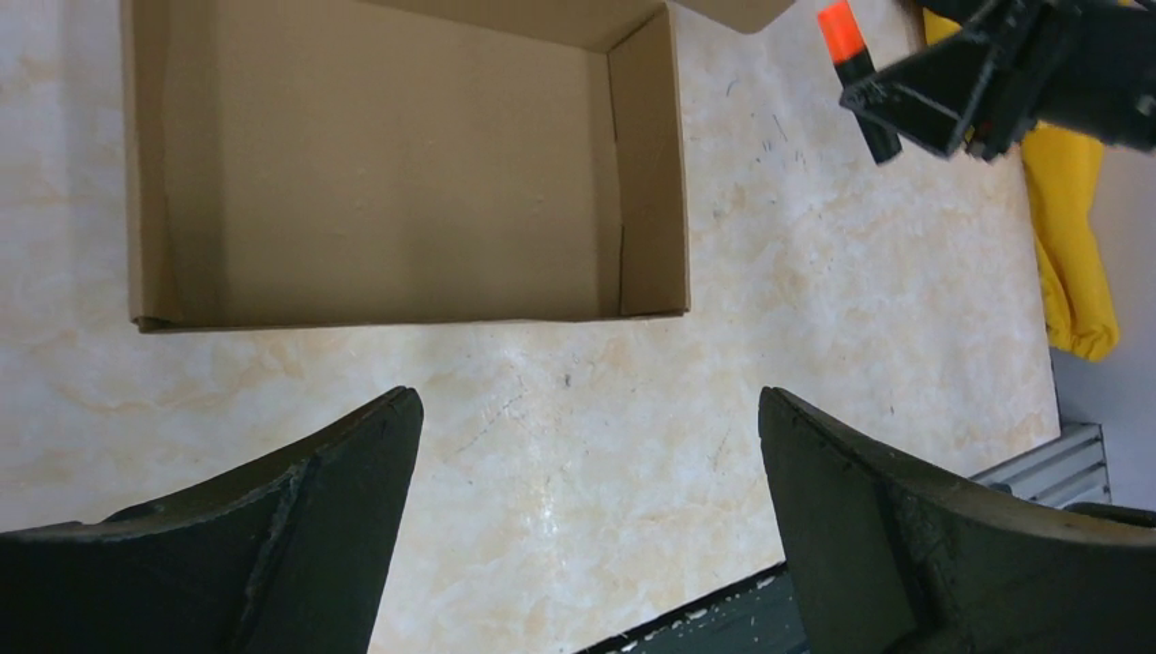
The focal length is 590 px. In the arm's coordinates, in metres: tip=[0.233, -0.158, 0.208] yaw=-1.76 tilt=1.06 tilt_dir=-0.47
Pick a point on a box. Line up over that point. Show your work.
Box: at (406, 156)
Where the gripper would land: (426, 402)
Gap right in the image ≈ -0.017 m
Gap up in the image ≈ 0.136 m
Image right, in the arm's axes = (cos(yaw), sin(yaw)) = (cos(-1.76), sin(-1.76)) = (-0.188, -0.982)
Image up, in the arm's axes = (-sin(yaw), cos(yaw)) = (0.982, -0.188)
Move = gap right × image right + gap up × image up = -0.017 × (-0.188, -0.982) + 0.136 × (0.982, -0.188) = (0.137, -0.009) m
New position = tip + move = (0.233, -0.158) + (0.137, -0.009) = (0.370, -0.167) m
Length of the move = √(0.137² + (-0.009)²) = 0.137 m
Lined up before moving (within 0.02 m)? 0.137 ≥ 0.02, so no
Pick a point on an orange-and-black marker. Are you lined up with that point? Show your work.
Orange-and-black marker: at (844, 44)
Where the gripper would land: (426, 402)
Gap right in the image ≈ 0.220 m
Gap up in the image ≈ 0.216 m
Image right, in the arm's axes = (cos(yaw), sin(yaw)) = (cos(-1.76), sin(-1.76)) = (-0.188, -0.982)
Image up, in the arm's axes = (-sin(yaw), cos(yaw)) = (0.982, -0.188)
Move = gap right × image right + gap up × image up = 0.220 × (-0.188, -0.982) + 0.216 × (0.982, -0.188) = (0.171, -0.257) m
New position = tip + move = (0.233, -0.158) + (0.171, -0.257) = (0.404, -0.415) m
Length of the move = √(0.171² + (-0.257)²) = 0.309 m
Lined up (within 0.02 m)? 0.309 ≥ 0.02, so no
